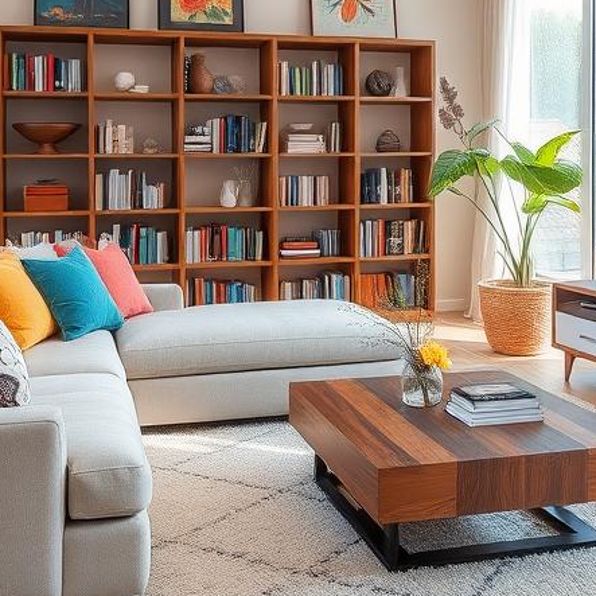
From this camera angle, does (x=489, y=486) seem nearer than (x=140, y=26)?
Yes

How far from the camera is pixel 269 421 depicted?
4100 mm

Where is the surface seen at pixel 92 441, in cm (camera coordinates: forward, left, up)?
(236, 48, -33)

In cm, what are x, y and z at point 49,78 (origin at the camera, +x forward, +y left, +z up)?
(580, 148, 131)

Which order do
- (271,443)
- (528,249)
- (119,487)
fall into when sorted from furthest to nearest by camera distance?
(528,249) > (271,443) > (119,487)

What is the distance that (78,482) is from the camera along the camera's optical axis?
7.38ft

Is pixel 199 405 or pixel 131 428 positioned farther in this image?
pixel 199 405

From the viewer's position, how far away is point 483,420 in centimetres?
282

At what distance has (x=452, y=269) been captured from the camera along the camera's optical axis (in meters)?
6.98

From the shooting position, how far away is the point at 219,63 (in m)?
6.36

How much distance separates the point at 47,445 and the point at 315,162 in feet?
15.1

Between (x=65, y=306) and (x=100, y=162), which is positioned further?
(x=100, y=162)

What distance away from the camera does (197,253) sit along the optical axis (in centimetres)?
617

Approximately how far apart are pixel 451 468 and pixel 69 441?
0.93 m

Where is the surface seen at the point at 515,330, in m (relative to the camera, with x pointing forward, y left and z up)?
(5.51, -1.23, -0.18)

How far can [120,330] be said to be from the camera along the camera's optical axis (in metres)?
4.02

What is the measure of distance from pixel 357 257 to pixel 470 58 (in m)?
1.71

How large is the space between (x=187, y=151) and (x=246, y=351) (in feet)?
8.18

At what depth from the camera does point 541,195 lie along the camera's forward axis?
17.7 feet

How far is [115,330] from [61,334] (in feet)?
0.86

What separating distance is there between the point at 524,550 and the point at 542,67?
13.7ft

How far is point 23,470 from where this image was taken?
7.07 ft

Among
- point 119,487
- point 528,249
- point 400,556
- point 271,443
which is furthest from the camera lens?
point 528,249
